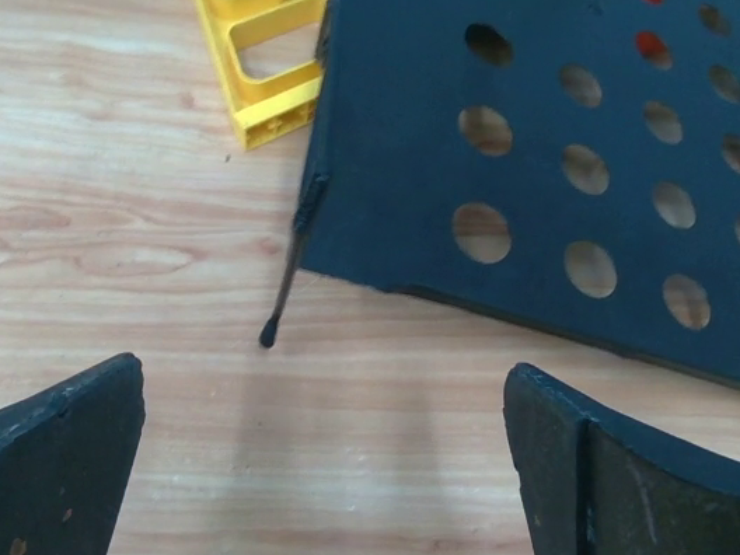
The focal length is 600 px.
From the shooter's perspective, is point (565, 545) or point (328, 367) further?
point (328, 367)

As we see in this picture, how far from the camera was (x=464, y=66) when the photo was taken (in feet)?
0.735

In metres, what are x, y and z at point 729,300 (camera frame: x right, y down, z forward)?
(0.137, 0.009, 0.234)

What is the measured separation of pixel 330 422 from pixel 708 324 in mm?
144

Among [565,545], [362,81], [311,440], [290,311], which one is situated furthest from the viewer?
[290,311]

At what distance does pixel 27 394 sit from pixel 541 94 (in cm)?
22.0

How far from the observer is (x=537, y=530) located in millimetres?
122

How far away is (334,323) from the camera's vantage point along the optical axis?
233 mm

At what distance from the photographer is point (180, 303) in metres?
0.227

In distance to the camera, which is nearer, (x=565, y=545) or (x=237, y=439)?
(x=565, y=545)

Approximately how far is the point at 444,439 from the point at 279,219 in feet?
0.362

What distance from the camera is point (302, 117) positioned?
10.64 inches

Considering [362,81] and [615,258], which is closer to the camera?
[362,81]

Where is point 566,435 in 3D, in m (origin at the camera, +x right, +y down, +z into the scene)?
(0.034, 0.028, 0.106)

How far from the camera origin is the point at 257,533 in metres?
0.194

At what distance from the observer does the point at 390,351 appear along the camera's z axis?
231 mm

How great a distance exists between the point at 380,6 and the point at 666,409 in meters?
0.184

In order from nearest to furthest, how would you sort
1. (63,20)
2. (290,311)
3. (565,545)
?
1. (565,545)
2. (290,311)
3. (63,20)

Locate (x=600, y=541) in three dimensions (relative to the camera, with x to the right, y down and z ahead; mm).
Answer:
(35, 41, 92)

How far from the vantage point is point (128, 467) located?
0.134m

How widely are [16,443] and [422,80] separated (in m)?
0.165

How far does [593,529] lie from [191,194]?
0.205 metres

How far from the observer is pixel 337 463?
20.9cm
